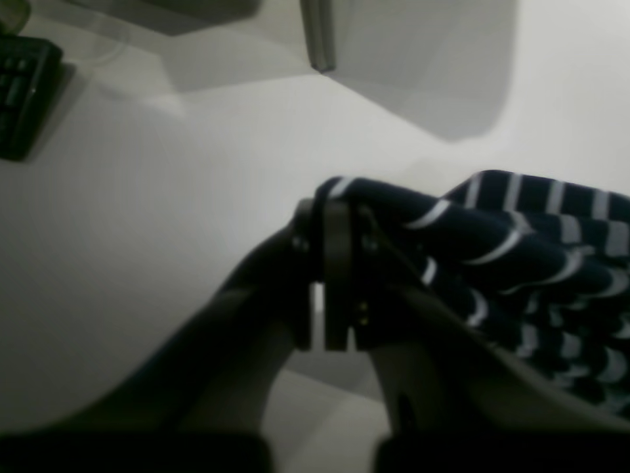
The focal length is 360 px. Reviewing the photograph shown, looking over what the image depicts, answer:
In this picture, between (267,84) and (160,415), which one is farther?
(267,84)

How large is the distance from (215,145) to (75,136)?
5.97 inches

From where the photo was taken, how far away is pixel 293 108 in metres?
0.35

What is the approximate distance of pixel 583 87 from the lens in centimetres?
31.3

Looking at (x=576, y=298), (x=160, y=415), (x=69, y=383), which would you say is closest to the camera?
(x=160, y=415)

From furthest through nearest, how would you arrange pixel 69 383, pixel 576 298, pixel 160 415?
1. pixel 69 383
2. pixel 576 298
3. pixel 160 415

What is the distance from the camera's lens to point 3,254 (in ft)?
1.13

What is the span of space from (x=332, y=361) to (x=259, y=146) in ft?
0.67

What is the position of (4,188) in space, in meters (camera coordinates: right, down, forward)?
(-0.309, -0.048, 0.365)

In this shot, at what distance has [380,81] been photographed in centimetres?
34.5

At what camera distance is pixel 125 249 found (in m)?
0.33

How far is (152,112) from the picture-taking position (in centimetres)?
36.8

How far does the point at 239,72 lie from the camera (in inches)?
14.54

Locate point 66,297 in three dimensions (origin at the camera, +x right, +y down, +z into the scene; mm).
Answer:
(-218, 54, 320)

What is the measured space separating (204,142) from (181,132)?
0.093 ft

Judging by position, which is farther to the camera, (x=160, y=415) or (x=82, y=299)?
(x=82, y=299)

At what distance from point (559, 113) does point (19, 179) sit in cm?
51.9

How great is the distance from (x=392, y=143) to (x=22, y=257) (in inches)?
14.08

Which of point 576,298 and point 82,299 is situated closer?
point 576,298

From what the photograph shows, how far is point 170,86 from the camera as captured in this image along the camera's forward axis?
0.38m

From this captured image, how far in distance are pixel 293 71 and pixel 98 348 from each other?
310 millimetres

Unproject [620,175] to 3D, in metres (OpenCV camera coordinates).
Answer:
(0.254, -0.050, 0.284)

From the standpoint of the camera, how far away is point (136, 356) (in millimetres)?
295
